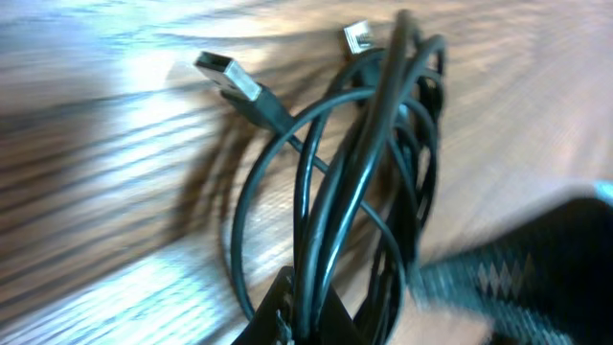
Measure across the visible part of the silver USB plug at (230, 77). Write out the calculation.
Actual size: about 1.9 cm
Edge pixels: (201, 52), (255, 98)
Size in the image = sqrt((255 - 201)^2 + (98 - 52)^2) = 71 px
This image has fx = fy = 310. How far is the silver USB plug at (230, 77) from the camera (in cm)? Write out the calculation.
Distance = focal length * actual size / size in the image = 310 * 1.9 / 71 = 8.3 cm
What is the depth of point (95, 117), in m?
0.080
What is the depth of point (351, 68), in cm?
12.1
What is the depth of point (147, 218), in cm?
9.3
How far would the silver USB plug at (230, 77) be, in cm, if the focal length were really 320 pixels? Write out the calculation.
Distance = focal length * actual size / size in the image = 320 * 1.9 / 71 = 8.6 cm
